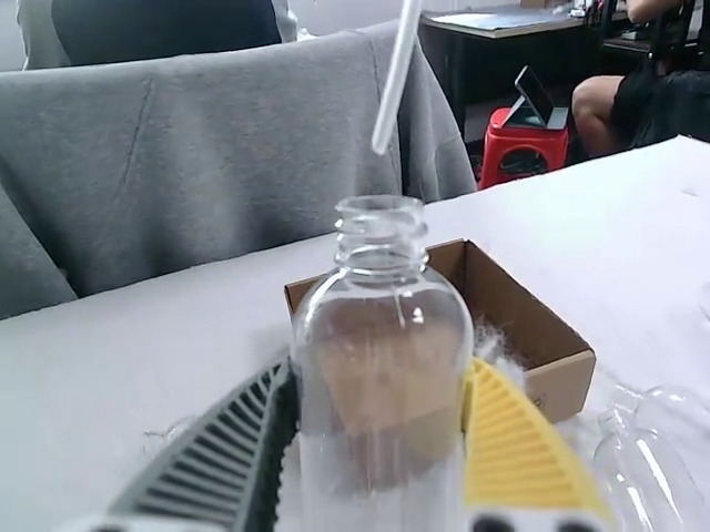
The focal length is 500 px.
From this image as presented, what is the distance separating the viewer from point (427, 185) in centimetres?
60.6

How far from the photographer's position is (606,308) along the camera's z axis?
1.289 feet

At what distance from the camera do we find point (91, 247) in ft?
1.639

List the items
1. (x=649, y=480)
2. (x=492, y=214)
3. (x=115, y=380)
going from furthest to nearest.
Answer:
(x=492, y=214) > (x=115, y=380) > (x=649, y=480)

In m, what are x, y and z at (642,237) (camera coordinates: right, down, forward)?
(0.275, -0.023, 0.467)

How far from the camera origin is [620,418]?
0.300 meters

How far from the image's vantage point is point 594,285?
16.39 inches

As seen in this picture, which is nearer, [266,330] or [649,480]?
[649,480]

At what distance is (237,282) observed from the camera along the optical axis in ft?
1.516

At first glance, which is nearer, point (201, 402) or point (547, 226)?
point (201, 402)

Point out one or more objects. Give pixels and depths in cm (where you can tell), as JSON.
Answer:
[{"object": "clear bottle", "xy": [383, 366]}, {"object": "cardboard box", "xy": [531, 333], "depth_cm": 31.7}]

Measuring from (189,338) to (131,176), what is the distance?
0.172 m

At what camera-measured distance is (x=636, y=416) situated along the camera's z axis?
30.1 centimetres

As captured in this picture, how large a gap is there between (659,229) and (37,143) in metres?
0.564

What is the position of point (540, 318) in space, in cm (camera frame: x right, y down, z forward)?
(11.9, 3.4, 30.6)

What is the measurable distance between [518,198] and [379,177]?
0.494 ft

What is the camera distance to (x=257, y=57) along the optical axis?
1.477 ft

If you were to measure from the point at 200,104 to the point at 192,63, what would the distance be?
3.5 centimetres
